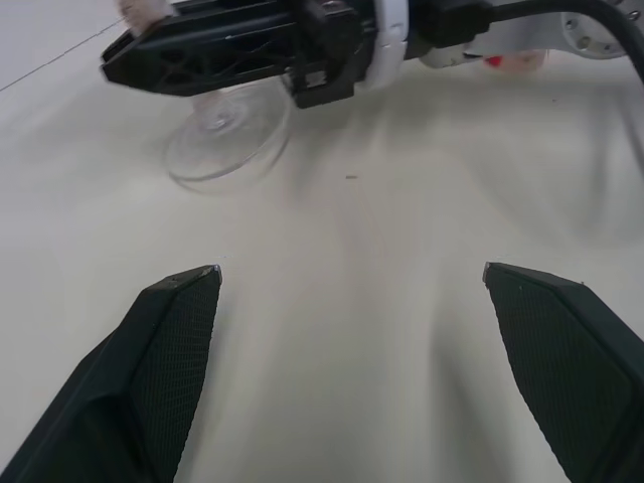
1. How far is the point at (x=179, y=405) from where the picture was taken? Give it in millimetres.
It's 73 millimetres away.
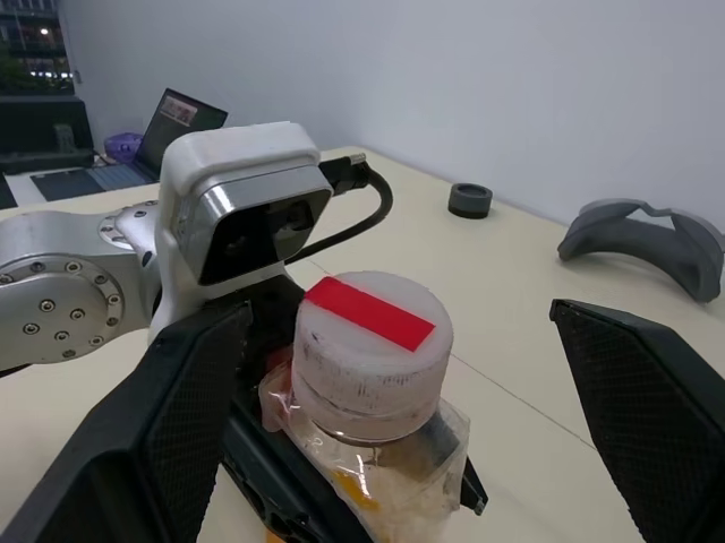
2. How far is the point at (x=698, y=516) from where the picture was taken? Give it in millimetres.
It's 62 millimetres away.
